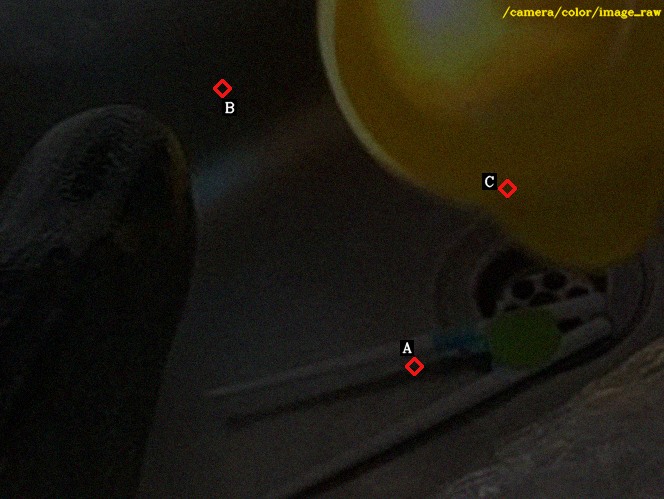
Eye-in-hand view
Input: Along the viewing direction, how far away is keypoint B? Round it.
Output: 43 centimeters
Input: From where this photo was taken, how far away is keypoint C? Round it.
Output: 26 centimeters
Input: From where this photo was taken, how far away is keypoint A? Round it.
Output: 39 centimeters
